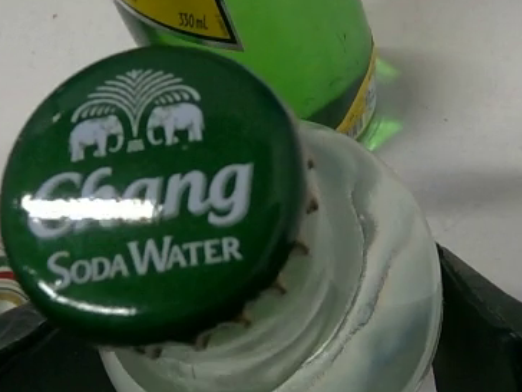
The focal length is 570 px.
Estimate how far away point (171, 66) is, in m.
0.07
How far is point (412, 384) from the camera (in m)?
0.10
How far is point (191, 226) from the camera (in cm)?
6.1
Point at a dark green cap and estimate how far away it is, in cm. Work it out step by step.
Pixel: (154, 190)
Edge pixels: (2, 196), (304, 196)
Size in pixels = 304 - 2 = 302 px
Physical size ≈ 3.6 cm
Distance = focal length × physical size / size in pixels = 570 × 3.6 / 302 = 6.8 cm
